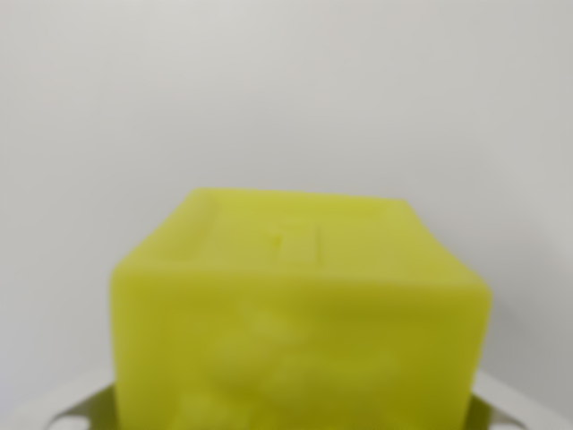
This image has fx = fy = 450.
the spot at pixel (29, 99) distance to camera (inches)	11.2
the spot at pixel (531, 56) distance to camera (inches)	10.9
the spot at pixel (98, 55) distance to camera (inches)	10.9
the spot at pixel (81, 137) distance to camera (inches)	11.5
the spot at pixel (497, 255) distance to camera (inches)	12.3
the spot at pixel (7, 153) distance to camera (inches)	11.6
